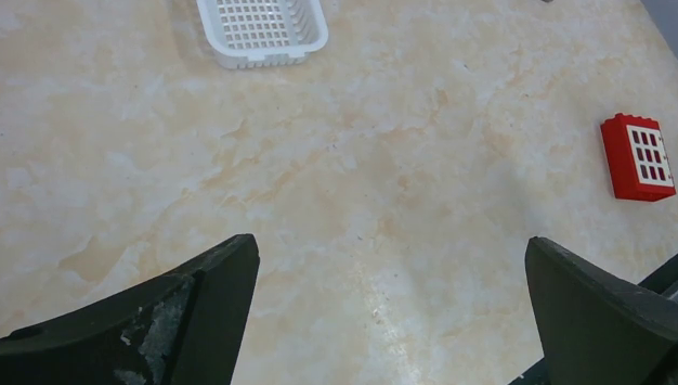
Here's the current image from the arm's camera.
<question>Would you say the red card at (638, 156) sits under 210 mm away from the camera? Reply YES or NO.</question>
<answer>NO</answer>
<question>Compare the depth of the surface at (117, 264) and the surface at (603, 131); which is closer to the camera? Reply in plain English.</question>
<answer>Depth-wise, of the surface at (117, 264) and the surface at (603, 131), the nearer is the surface at (117, 264).</answer>
<question>Give the depth of the surface at (200, 10) relative to the camera. Answer in millimetres. Reply in plain English.</question>
<answer>The z-distance from the camera to the surface at (200, 10) is 396 mm.</answer>
<question>The surface at (636, 151): more than 800 mm from the lens or not? Reply YES or NO.</question>
<answer>NO</answer>
<question>For this image, determine the depth of the surface at (344, 77). Answer in millimetres. Reply in plain English.</question>
<answer>From the lens, the surface at (344, 77) is about 464 mm away.</answer>
<question>What's the camera depth reading for the surface at (263, 331) in millimetres? Reply in plain English.</question>
<answer>The photo places the surface at (263, 331) at a depth of 370 mm.</answer>
<question>How much is the distance from the surface at (200, 10) to the red card at (638, 156) in millimetres? Reply in plain English.</question>
<answer>The red card at (638, 156) lies at a distance from the surface at (200, 10) of about 482 mm.</answer>
<question>Tell me the distance from the viewpoint to the surface at (633, 360). Answer in millimetres. Reply in plain English.</question>
<answer>In camera coordinates, the surface at (633, 360) has a depth of 77 mm.</answer>
